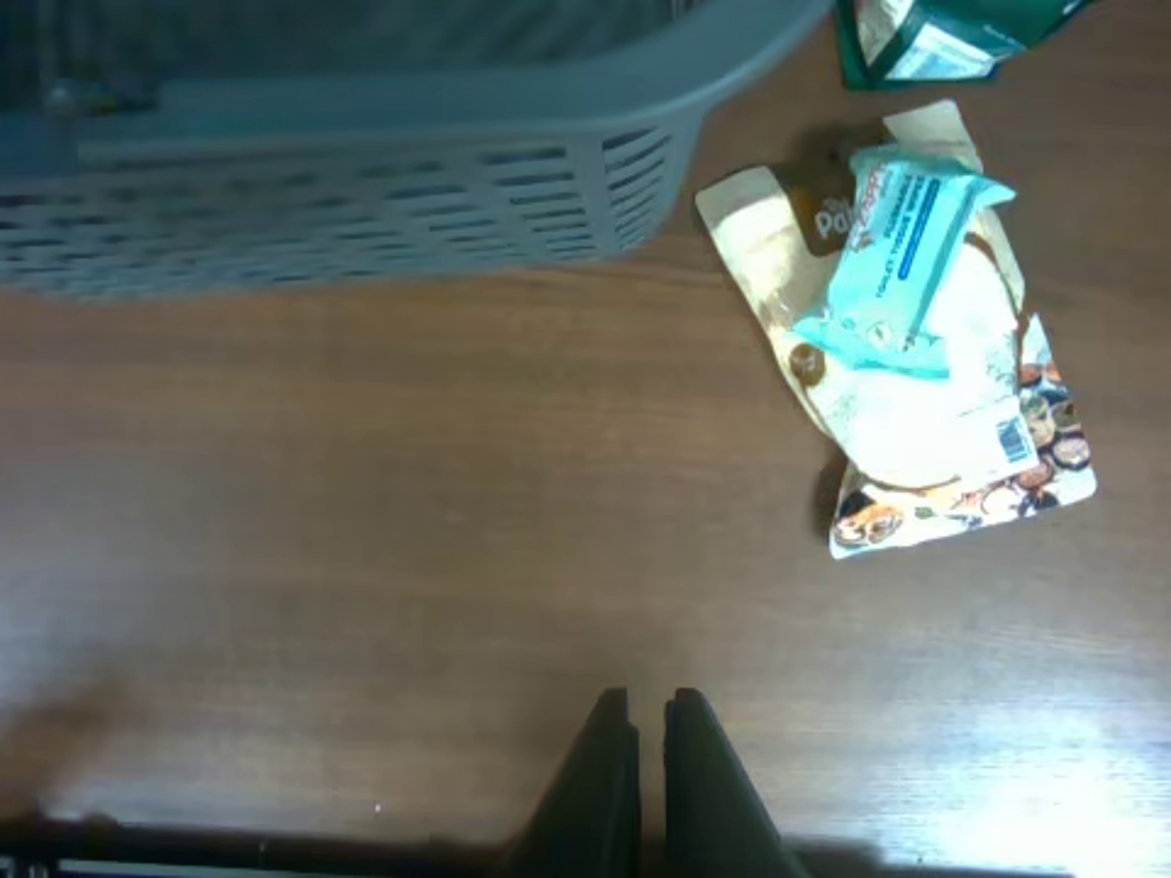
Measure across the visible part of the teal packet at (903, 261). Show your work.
Actual size ~ 10.5 cm
Edges: (866, 367), (939, 160)
Size in the image = sqrt((939 - 866)**2 + (367 - 160)**2) = 219 px
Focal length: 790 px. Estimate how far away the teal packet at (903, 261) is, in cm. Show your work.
Depth = focal length * actual size / size in the image = 790 * 10.5 / 219 = 37.9 cm
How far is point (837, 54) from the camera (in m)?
0.45
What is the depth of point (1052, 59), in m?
0.44
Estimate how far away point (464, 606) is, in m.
0.43
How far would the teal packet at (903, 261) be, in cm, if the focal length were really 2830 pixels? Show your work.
Depth = focal length * actual size / size in the image = 2830 * 10.5 / 219 = 135.7 cm
